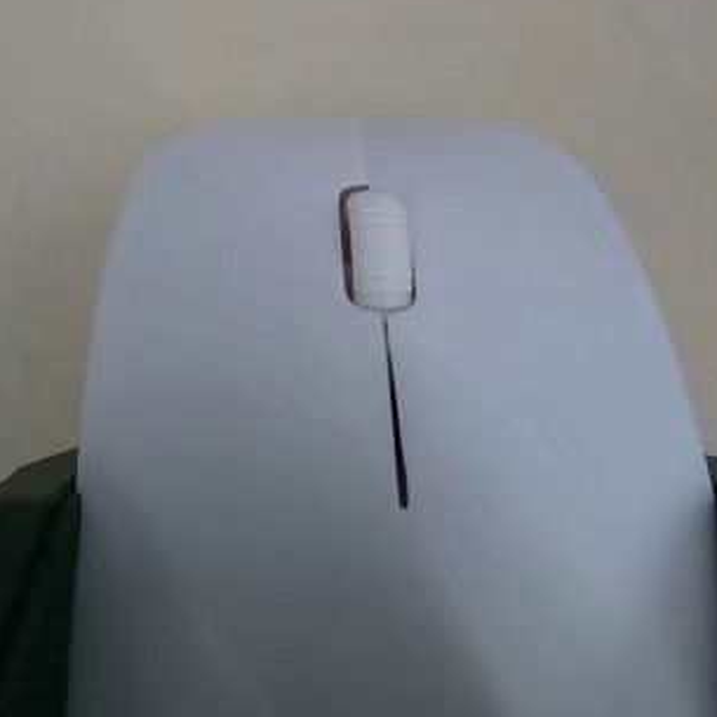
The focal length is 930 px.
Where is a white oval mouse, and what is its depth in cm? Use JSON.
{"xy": [405, 673], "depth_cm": 7.3}
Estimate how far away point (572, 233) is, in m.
0.098
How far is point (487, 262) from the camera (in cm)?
9.4
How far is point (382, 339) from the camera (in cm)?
8.6
